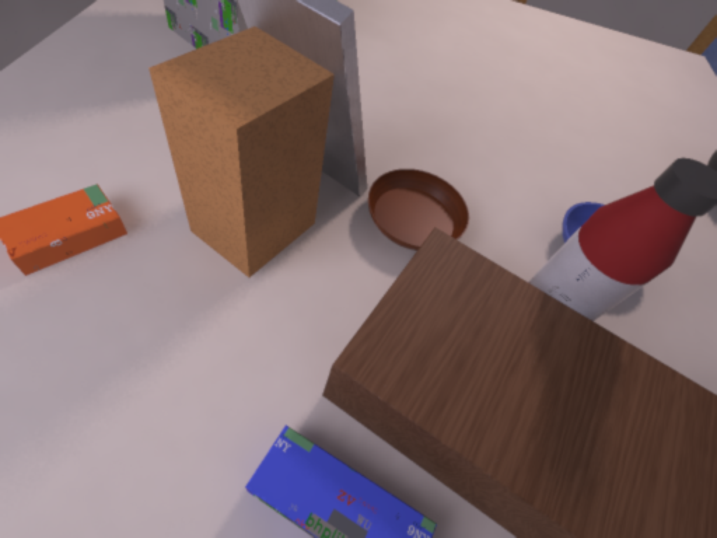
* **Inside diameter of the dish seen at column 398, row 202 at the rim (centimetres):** 9cm
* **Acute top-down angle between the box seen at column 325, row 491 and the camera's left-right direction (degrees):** 29 degrees
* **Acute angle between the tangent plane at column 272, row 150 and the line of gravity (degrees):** 0 degrees
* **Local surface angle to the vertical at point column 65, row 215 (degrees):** 90 degrees
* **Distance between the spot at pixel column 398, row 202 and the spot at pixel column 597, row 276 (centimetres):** 18cm
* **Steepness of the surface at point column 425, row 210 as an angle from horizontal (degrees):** 0 degrees
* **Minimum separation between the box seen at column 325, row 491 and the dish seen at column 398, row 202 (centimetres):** 17cm
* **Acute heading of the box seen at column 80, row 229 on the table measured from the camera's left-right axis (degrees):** 40 degrees
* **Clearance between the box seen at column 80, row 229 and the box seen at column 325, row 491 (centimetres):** 19cm
